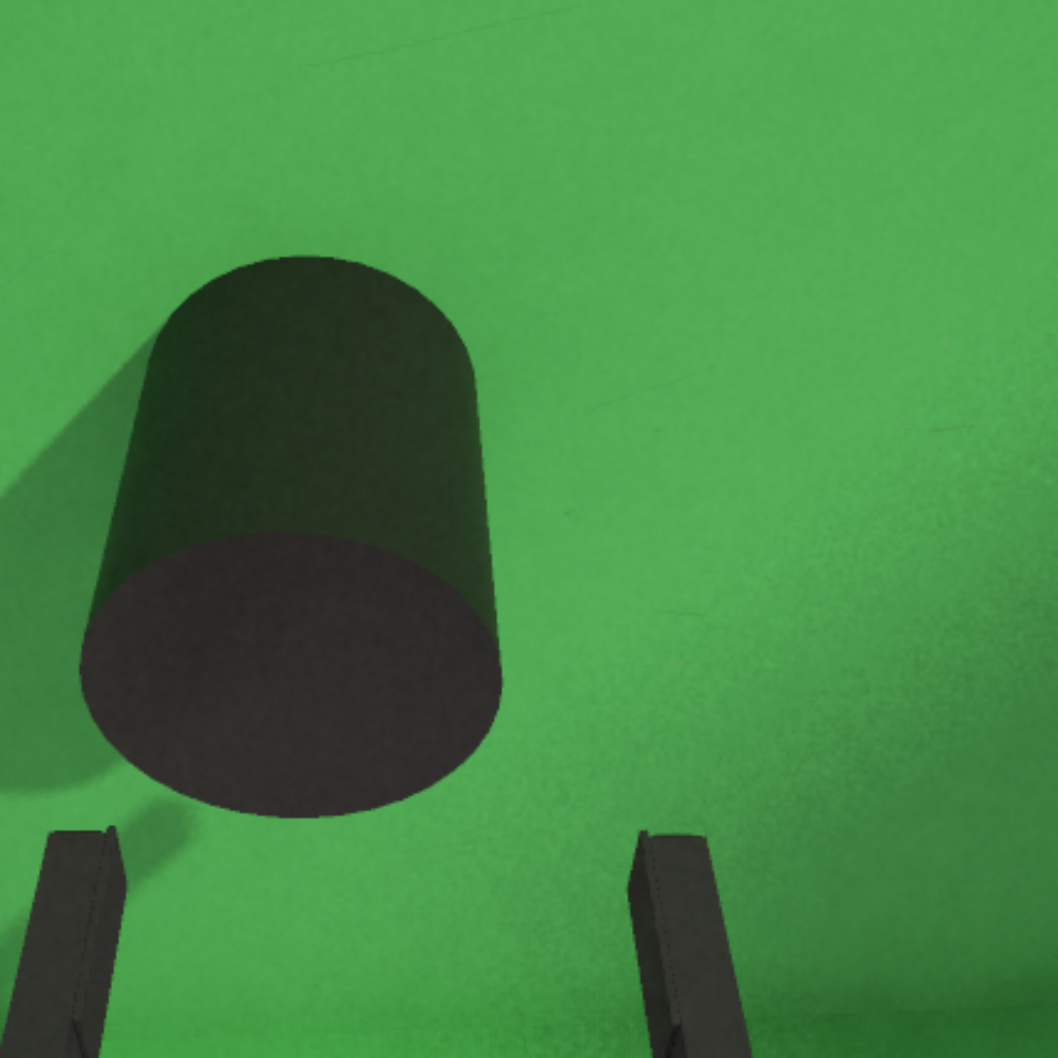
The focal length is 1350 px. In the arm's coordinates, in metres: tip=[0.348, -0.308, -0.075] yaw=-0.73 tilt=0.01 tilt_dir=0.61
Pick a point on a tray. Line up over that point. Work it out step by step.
Tray: at (770, 458)
Where the gripper would land: (377, 754)
Error right in the image: about 0.047 m
Error up in the image: about 0.001 m
Image right, in the arm's axes = (cos(yaw), sin(yaw)) = (cos(-0.73), sin(-0.73)) = (0.745, -0.667)
Image up, in the arm's axes = (-sin(yaw), cos(yaw)) = (0.667, 0.745)
Move = error right * image right + error up * image up = 0.047 * (0.745, -0.667) + 0.001 * (0.667, 0.745) = (0.036, -0.031) m
New position = tip + move = (0.348, -0.308) + (0.036, -0.031) = (0.384, -0.339) m
Distance to move = sqrt(0.036^2 + (-0.031)^2) = 0.048 m
Lined up to begin with (within 0.02 m)? 0.048 >= 0.02, so no
